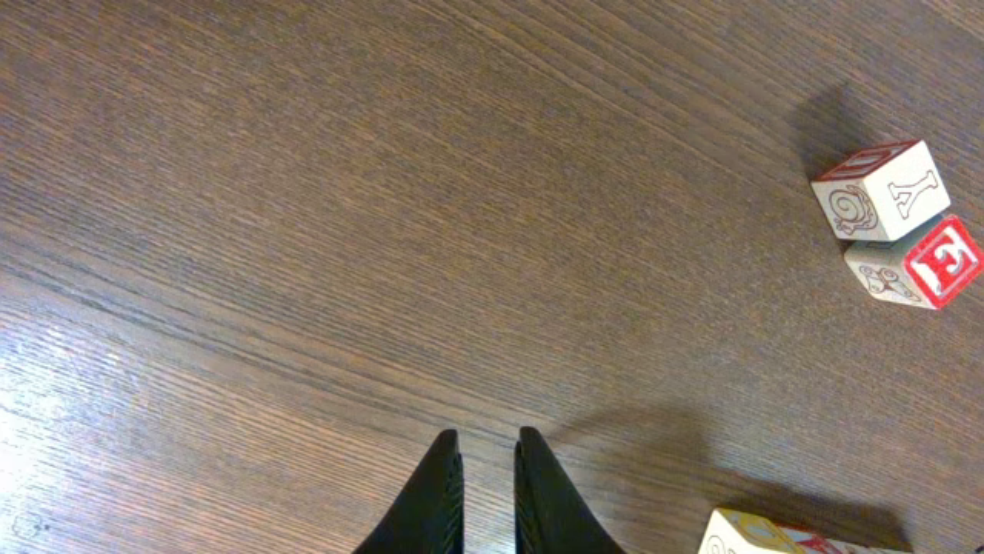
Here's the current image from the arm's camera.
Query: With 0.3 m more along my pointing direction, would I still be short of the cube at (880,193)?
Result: No
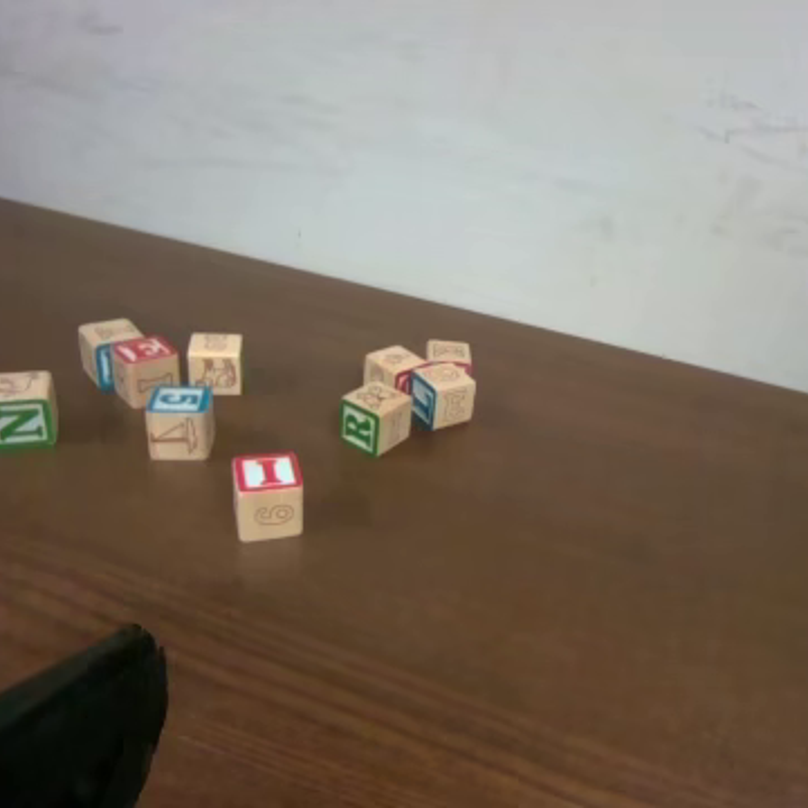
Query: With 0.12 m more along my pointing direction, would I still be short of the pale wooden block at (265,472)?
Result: Yes
